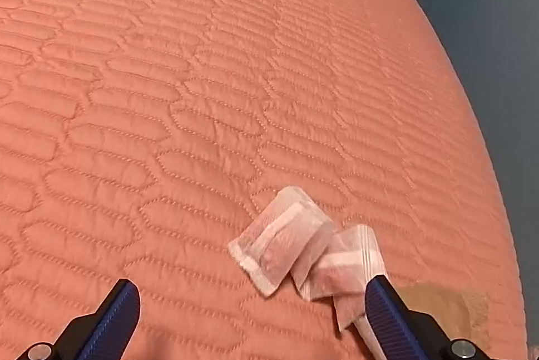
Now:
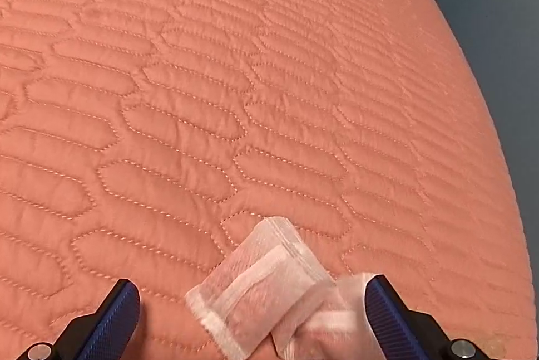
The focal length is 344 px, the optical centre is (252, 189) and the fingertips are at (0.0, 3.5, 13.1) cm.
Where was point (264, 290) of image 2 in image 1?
[287, 232]
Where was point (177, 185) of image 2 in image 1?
[217, 169]
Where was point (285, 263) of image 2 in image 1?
[301, 213]
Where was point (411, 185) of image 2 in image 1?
[399, 172]
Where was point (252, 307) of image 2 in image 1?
[279, 247]
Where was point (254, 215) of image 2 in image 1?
[275, 191]
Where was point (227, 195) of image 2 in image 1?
[254, 176]
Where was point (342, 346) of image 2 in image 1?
[346, 279]
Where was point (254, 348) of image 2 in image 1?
[280, 282]
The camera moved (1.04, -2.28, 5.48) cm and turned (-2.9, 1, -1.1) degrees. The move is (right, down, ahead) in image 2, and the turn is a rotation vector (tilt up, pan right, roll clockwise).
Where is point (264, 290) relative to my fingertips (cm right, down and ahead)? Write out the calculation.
Match in image 1: (287, 232)
Lens distortion: small
With the camera's turn undone = (287, 232) rotated by (2.9, -1, 1.1) degrees = (280, 215)
Parallax in y = 215 − 290 = -75 px
Pixels from centre = 215 − 189 = 26 px
Depth = (focal length × move down − pixels from centre × move ahead) ÷ parallax = (344 × (-2.28) − 26 × 5.48) ÷ (-75) = (-784.32 − 142.48) ÷ (-75) = -926.8 ÷ (-75) = 12.4 cm
Right of the camera = (x − centre x) × depth ÷ focal length = (264 − 252) × 12.4 ÷ 344 = 0.4 cm
Down from the camera = (y − centre y) × depth ÷ focal length = (290 − 189) × 12.4 ÷ 344 = 3.6 cm
Offset = (right, down, depth) − fingertips = (0.4, 3.6, 12.4) − (0.0, 3.5, 13.1) = (0.4, 0.1, -0.7) cm
Is that point where the fingertips would close? yes
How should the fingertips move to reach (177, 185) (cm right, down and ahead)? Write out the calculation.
Match in image 1: (217, 169)
Lens distortion: small
With the camera's turn undone = (217, 169) rotated by (2.9, -1, 1.1) degrees = (211, 151)
Parallax in x = 211 − 177 = 34 px
Pixels from centre = 211 − 252 = -41 px
Depth = (focal length × move right − pixels from centre × move ahead) ÷ parallax = (344 × 1.04 − (-41) × 5.48) ÷ 34 = (357.76 − (-224.68)) ÷ 34 = 582.44 ÷ 34 = 17.1 cm
Right of the camera = (x − centre x) × depth ÷ focal length = (177 − 252) × 17.1 ÷ 344 = -3.7 cm
Down from the camera = (y − centre y) × depth ÷ focal length = (185 − 189) × 17.1 ÷ 344 = -0.2 cm
Offset = (right, down, depth) − fingertips = (-3.7, -0.2, 17.1) − (0.0, 3.5, 13.1) = (-3.7, -3.7, 4.0) cm
Is that point where the fingertips would close? no
